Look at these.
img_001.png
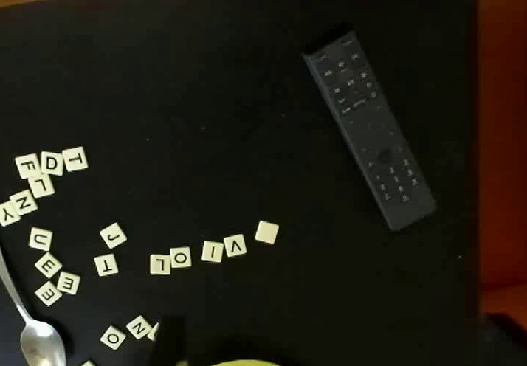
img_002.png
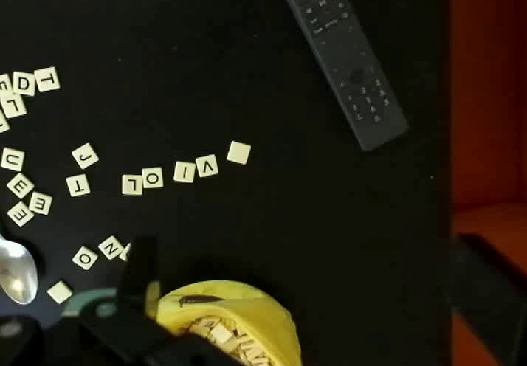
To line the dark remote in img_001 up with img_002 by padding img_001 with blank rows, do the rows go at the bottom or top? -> bottom
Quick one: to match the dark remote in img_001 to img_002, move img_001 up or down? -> up
